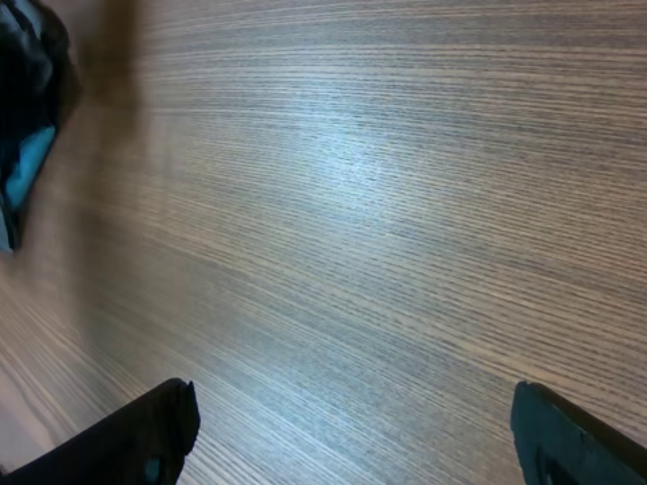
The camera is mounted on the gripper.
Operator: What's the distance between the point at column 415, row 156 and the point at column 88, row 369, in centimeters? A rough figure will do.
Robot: 37 centimetres
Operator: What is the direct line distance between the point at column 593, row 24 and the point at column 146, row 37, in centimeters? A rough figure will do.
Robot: 34 centimetres
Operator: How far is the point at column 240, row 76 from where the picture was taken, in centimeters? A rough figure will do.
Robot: 30 centimetres
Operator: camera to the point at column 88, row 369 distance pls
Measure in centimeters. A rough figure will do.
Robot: 43 centimetres
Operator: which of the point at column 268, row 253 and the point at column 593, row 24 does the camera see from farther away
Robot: the point at column 268, row 253
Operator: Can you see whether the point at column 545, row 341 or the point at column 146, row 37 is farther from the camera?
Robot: the point at column 146, row 37
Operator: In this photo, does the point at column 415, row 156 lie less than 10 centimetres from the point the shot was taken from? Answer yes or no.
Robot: no
